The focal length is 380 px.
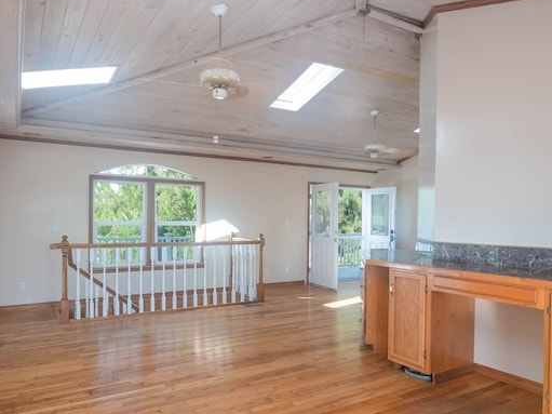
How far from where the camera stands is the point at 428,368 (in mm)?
2923

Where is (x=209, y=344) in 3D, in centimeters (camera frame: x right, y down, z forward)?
(-69, 140, 378)

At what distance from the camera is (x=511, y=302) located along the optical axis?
94.8 inches

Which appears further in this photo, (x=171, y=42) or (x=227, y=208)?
(x=227, y=208)

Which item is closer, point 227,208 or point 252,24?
point 252,24

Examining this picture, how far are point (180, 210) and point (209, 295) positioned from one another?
59.6 inches

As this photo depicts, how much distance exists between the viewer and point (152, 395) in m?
2.66

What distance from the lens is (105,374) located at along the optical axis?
117 inches

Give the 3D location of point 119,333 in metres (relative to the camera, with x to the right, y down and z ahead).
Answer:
(-1.73, 1.39, 4.04)

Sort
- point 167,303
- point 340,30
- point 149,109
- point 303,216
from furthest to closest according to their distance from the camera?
point 303,216 > point 167,303 > point 149,109 > point 340,30

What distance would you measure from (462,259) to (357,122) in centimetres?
328

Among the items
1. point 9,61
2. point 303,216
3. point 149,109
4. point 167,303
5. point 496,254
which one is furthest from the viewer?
point 303,216

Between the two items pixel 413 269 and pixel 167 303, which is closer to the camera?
pixel 413 269

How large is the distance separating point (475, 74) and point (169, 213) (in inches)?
187

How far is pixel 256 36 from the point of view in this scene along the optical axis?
3531 mm

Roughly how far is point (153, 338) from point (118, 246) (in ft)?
4.63

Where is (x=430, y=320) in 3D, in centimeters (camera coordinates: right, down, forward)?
(117, 86, 290)

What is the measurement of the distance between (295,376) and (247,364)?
0.47 metres

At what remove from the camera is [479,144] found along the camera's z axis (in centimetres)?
314

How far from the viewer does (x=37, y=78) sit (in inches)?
142

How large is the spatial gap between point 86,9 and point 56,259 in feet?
13.0

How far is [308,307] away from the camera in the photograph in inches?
217

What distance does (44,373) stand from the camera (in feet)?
9.74
